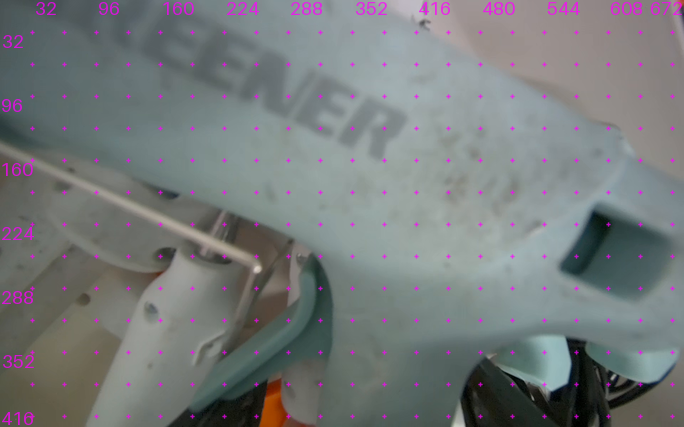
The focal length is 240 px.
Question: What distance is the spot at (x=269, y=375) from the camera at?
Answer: 7.0cm.

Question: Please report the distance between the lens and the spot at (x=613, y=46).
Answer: 15.6cm.

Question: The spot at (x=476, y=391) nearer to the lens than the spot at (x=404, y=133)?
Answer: Nope.

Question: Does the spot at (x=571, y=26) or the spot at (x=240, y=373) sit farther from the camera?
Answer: The spot at (x=571, y=26).

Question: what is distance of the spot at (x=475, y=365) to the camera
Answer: 5.8cm.

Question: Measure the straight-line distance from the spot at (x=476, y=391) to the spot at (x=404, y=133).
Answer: 7.6cm.

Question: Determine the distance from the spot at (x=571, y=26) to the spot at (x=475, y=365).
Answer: 19.7cm.

